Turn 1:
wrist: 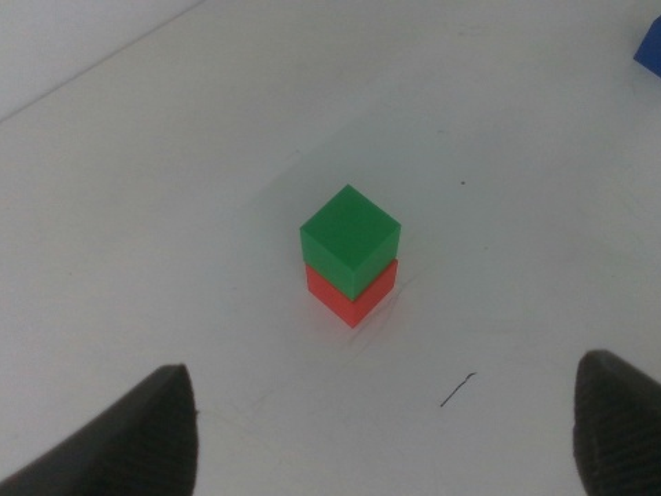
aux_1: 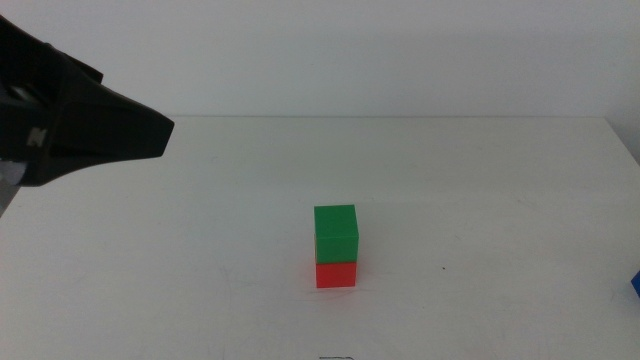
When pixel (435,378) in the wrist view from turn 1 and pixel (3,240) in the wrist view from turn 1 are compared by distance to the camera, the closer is pixel (435,378) in the wrist view from turn 1.
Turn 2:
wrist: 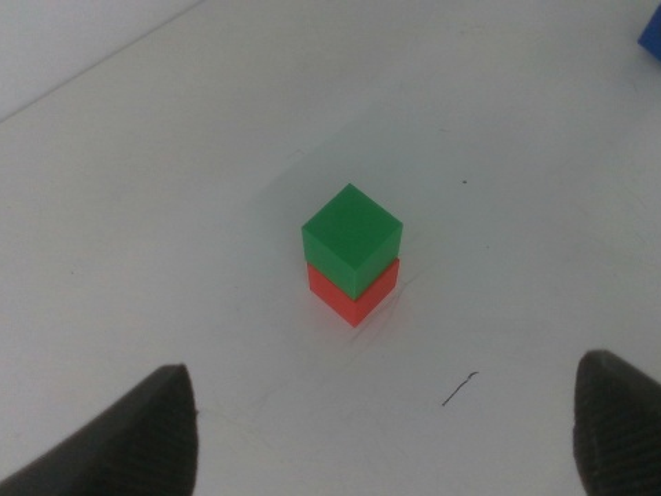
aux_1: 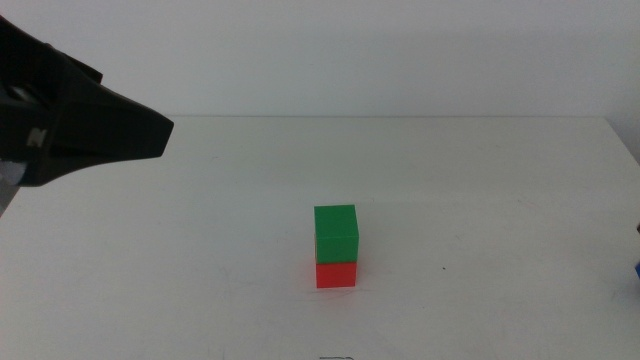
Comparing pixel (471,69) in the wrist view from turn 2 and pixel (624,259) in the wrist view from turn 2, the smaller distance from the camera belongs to pixel (624,259) in the wrist view from turn 2.
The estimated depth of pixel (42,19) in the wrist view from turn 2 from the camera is 55 cm.
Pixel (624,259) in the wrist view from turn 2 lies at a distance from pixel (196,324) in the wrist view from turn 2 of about 36 cm.
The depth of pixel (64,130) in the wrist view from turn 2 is 62 cm.
